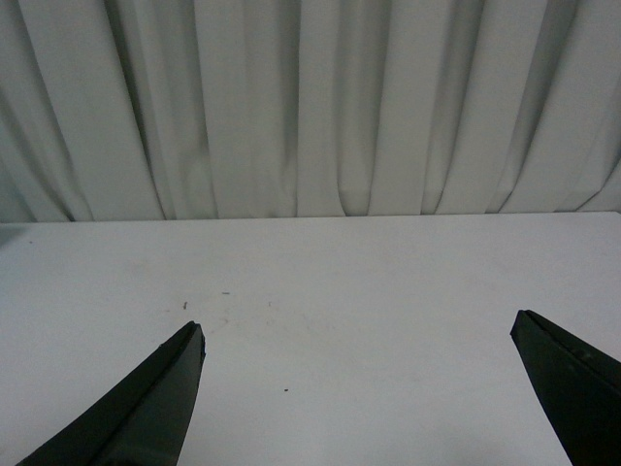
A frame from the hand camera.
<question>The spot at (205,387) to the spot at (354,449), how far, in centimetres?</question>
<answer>approx. 16.0 centimetres</answer>
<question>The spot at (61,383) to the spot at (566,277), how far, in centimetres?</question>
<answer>approx. 65.6 centimetres</answer>
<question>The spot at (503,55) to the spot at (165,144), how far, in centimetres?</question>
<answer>approx. 49.1 centimetres</answer>
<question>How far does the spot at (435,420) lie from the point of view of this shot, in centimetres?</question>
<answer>approx. 35.9 centimetres</answer>
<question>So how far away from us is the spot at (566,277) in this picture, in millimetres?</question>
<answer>approx. 556 millimetres</answer>
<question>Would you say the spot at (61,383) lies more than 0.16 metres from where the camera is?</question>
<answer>yes</answer>
